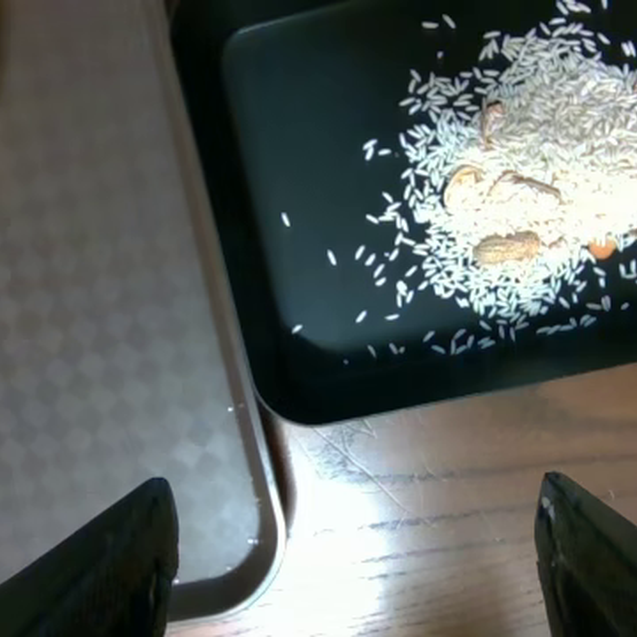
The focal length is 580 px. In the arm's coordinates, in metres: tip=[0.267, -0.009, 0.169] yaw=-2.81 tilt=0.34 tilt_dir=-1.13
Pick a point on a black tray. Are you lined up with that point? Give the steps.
Black tray: pixel (292, 64)
Where the gripper would land: (362, 356)
Offset right in the image ~ -0.033 m
Offset up in the image ~ 0.133 m
Image right, in the arm's axes = (cos(yaw), sin(yaw)) = (cos(-2.81), sin(-2.81)) = (-0.946, -0.326)
Image up, in the arm's axes = (-sin(yaw), cos(yaw)) = (0.326, -0.946)
Move = offset right * image right + offset up * image up = -0.033 * (-0.946, -0.326) + 0.133 * (0.326, -0.946) = (0.075, -0.115) m
Target = tip + move = (0.267, -0.009) + (0.075, -0.115) = (0.342, -0.124) m
Distance to move = sqrt(0.075**2 + (-0.115)**2) = 0.137 m
Lined up (within 0.02 m)? 0.137 >= 0.02, so no
